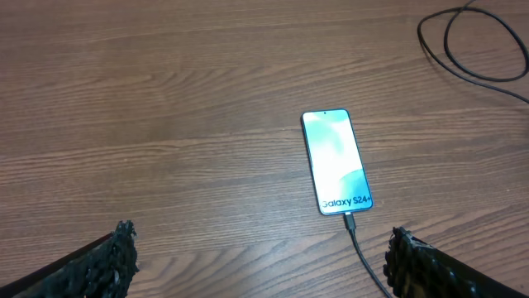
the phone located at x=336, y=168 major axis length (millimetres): 154
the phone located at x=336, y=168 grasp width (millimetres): 74
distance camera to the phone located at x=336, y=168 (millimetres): 385
